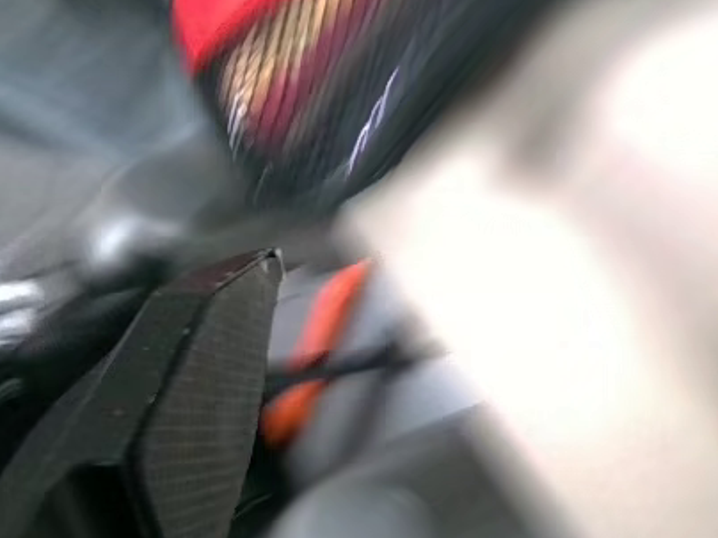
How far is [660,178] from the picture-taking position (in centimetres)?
14.1

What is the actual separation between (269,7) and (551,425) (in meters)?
0.123

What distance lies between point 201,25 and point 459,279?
0.103 m

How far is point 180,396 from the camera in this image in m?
0.070

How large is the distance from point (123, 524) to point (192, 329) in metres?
0.019

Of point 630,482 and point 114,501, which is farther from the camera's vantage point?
point 630,482

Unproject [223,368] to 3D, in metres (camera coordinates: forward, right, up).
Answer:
(0.082, -0.015, -0.011)

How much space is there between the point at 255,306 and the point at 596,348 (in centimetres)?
8.2

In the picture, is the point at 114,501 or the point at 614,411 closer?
the point at 114,501

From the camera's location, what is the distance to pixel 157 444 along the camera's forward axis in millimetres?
66

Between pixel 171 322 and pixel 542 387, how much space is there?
0.322 feet

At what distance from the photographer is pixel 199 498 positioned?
75mm

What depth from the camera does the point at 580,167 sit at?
15.2cm

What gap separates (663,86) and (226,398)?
0.113m

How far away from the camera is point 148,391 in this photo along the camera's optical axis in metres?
0.068

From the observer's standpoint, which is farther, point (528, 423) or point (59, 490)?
point (528, 423)

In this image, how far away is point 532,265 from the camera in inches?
6.19

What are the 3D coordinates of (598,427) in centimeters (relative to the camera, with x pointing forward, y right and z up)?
(14.2, 4.9, -3.2)

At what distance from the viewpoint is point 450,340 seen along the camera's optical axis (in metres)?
0.169

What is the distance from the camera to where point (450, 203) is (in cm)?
17.0

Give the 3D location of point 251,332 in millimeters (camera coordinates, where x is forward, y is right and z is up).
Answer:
(93, -14, -8)
